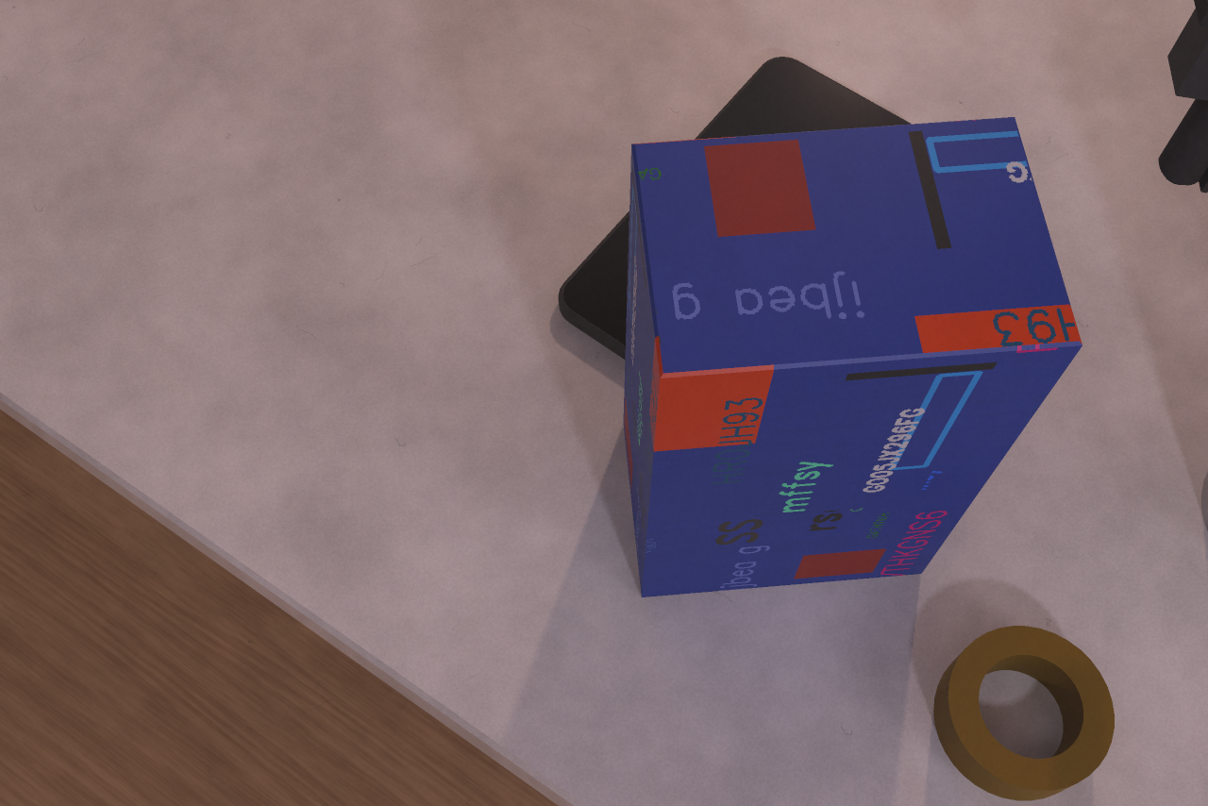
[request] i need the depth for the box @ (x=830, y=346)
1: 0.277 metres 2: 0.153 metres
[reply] 1
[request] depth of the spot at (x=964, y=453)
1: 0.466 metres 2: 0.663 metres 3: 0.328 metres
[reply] 3
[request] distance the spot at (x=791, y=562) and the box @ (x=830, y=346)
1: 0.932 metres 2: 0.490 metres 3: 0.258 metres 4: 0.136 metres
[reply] 4
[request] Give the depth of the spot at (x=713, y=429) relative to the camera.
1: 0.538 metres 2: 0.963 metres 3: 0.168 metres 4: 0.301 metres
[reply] 4
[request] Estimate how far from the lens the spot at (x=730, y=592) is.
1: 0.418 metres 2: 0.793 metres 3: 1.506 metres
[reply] 1
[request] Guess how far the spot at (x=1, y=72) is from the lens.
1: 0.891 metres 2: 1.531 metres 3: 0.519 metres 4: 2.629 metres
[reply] 3
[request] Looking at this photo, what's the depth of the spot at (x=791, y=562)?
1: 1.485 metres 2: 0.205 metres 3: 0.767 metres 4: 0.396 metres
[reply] 4
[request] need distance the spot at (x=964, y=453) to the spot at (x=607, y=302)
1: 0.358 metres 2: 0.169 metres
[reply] 2
